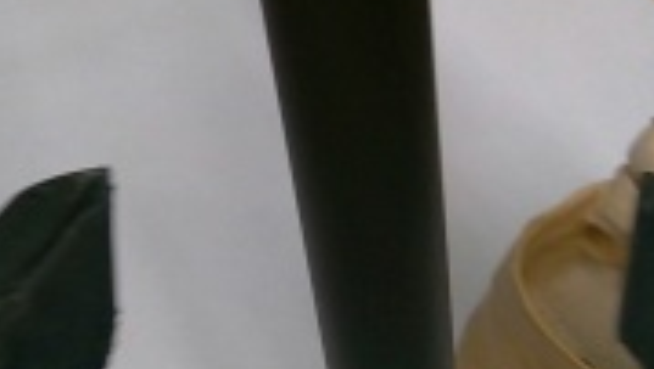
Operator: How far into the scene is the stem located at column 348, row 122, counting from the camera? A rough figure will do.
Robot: 11 centimeters
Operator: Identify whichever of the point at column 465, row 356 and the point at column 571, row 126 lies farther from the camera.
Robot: The point at column 571, row 126
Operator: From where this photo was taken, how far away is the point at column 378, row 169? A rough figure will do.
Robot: 11 centimeters
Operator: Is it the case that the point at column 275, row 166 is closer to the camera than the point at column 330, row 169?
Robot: No
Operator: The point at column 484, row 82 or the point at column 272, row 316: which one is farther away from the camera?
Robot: The point at column 484, row 82
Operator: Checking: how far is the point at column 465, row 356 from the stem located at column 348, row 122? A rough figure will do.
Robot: 17 centimeters
